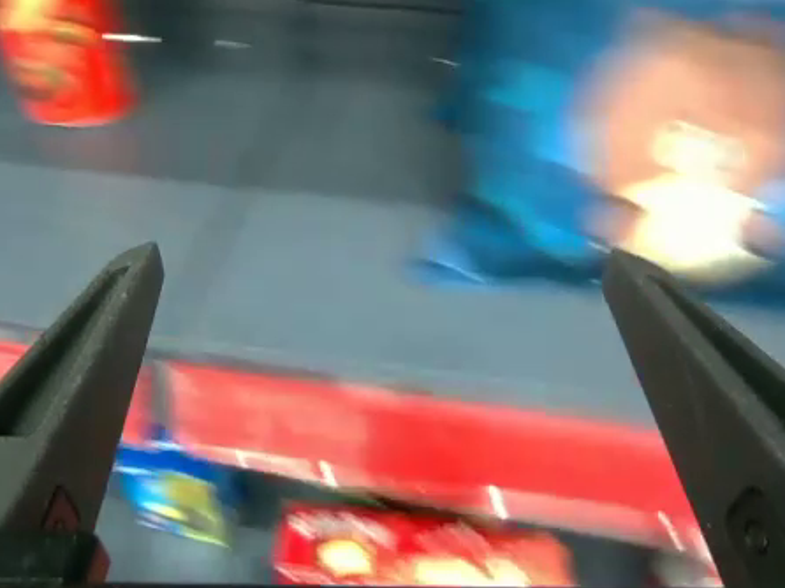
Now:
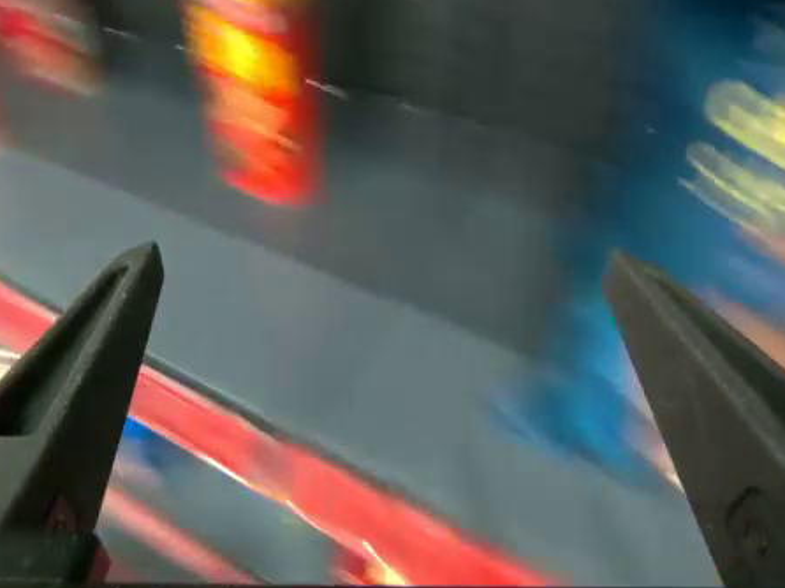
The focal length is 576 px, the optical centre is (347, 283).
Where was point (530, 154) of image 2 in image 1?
[366, 46]
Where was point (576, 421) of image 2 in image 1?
[495, 246]
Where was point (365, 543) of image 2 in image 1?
[296, 457]
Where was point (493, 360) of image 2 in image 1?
[387, 224]
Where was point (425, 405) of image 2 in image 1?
[326, 281]
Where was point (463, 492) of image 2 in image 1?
[398, 349]
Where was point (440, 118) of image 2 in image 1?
[264, 25]
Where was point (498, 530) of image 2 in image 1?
[450, 375]
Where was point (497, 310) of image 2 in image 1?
[376, 182]
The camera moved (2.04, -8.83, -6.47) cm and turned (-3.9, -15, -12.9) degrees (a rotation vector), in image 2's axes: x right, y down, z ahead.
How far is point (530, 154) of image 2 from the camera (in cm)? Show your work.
In image 1: (366, 46)
Lens distortion: small
Without the rotation = (366, 46) rotated by (3.9, 15, 12.9) degrees = (587, 13)
Disparity in y = 13 − 154 = -141 px
Pixels from centre = 13 − 283 = -270 px
Depth = (focal length × move down − pixels from centre × move ahead) ÷ disparity = (576 × (-8.83) − (-270) × (-6.47)) ÷ (-141) = (-5086.08 − 1746.9) ÷ (-141) = -6832.98 ÷ (-141) = 48.5 cm
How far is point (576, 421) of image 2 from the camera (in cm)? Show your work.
In image 1: (495, 246)
Lens distortion: small
Without the rotation = (495, 246) rotated by (3.9, 15, 12.9) degrees = (682, 257)
Disparity in y = 257 − 421 = -164 px
Pixels from centre = 257 − 283 = -26 px
Depth = (focal length × move down − pixels from centre × move ahead) ÷ disparity = (576 × (-8.83) − (-26) × (-6.47)) ÷ (-164) = (-5086.08 − 168.22) ÷ (-164) = -5254.3 ÷ (-164) = 32.0 cm
